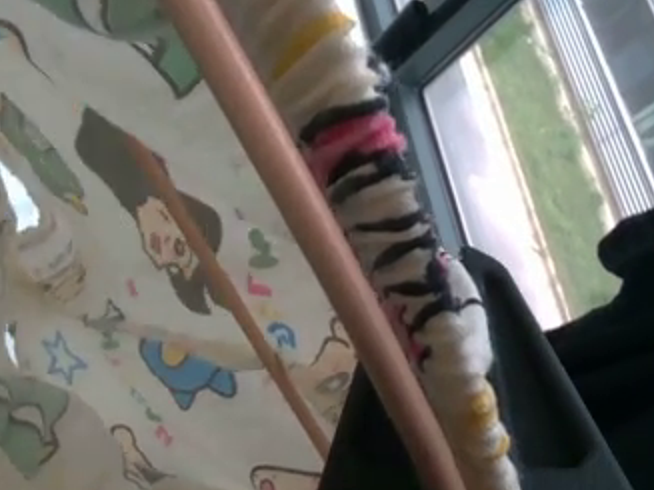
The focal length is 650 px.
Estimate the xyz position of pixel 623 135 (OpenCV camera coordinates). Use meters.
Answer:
(0.627, -0.233, 1.331)

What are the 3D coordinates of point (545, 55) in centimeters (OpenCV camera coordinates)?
(52.0, -45.0, 152.2)

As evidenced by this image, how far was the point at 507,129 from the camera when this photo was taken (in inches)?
62.71

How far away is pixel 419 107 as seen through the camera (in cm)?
183.3

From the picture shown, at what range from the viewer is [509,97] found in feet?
5.24

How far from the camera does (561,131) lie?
1462 mm

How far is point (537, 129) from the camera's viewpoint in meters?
1.52

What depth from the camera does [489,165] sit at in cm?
163.3

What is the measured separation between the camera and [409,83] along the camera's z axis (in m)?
1.79

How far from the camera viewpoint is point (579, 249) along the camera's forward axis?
1402mm

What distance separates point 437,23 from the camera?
1.65m
